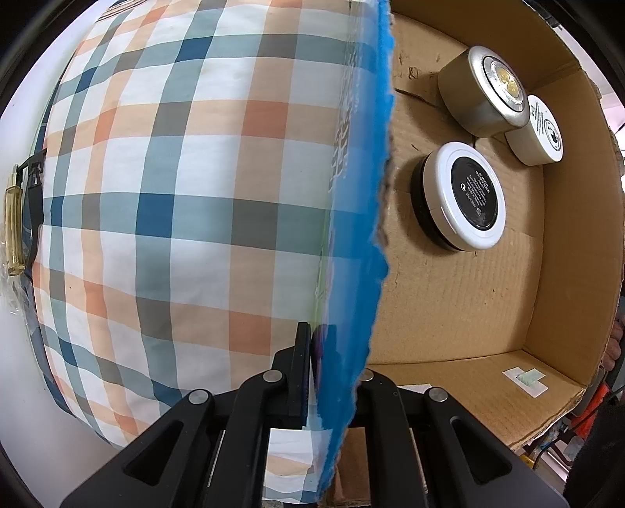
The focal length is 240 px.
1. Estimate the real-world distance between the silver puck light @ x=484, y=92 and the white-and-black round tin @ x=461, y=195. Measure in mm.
80 millimeters.
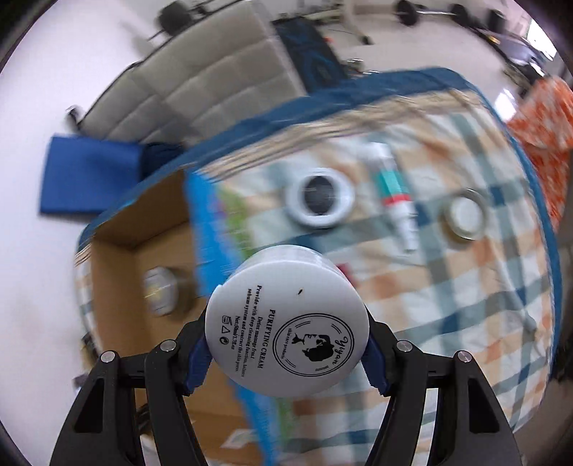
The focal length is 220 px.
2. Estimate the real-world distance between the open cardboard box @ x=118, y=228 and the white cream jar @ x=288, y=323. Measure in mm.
340 millimeters.
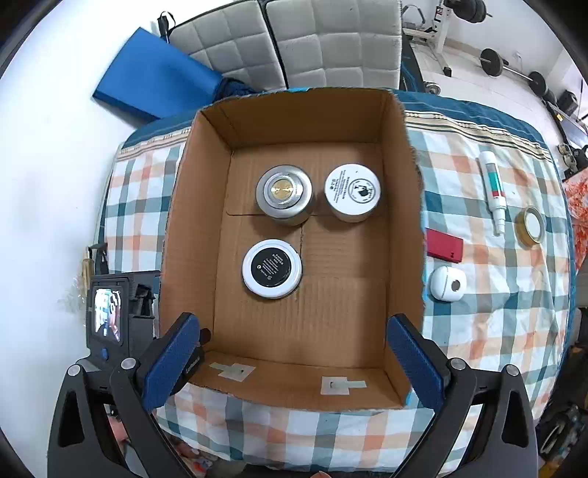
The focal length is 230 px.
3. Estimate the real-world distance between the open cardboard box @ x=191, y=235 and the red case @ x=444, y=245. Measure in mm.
342 millimeters.
